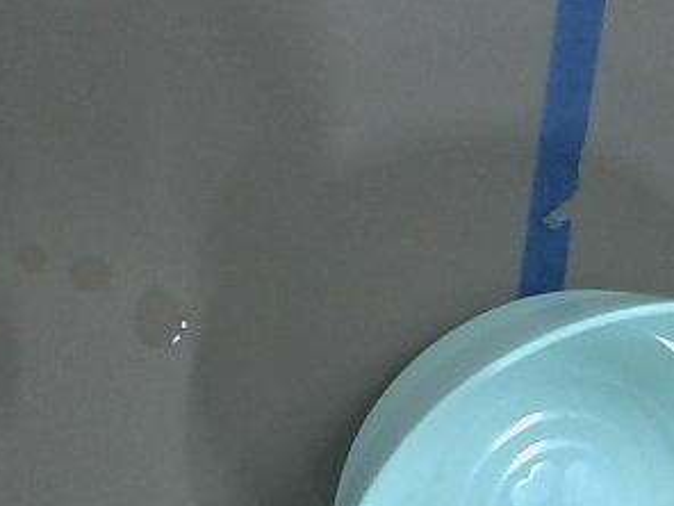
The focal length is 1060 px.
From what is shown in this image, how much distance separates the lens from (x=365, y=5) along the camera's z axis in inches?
7.97

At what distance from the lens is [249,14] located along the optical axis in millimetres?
199

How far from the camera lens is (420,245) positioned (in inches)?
8.56

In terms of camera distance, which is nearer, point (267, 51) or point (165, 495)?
point (267, 51)

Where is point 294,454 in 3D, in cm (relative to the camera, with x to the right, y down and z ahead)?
(-0.9, 4.2, 22.5)

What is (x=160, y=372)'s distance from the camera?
21.6cm

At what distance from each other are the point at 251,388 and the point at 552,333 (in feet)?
0.226

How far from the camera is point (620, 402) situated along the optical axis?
8.99 inches

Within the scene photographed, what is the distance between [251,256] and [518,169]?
57mm

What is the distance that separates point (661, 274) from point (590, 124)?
37mm

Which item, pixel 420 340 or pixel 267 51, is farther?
pixel 420 340

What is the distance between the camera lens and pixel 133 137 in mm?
202

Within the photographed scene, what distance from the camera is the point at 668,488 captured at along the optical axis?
237 millimetres

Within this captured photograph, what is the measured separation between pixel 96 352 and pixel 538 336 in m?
0.088

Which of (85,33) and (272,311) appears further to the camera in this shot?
(272,311)

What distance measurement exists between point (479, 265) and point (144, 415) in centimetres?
7.5

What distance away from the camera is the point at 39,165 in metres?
0.201

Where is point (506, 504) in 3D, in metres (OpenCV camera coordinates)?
(0.036, 0.054, 0.232)

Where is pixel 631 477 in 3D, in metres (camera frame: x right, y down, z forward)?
(0.064, 0.049, 0.235)

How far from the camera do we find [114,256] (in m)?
0.208

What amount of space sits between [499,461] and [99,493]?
0.084 m
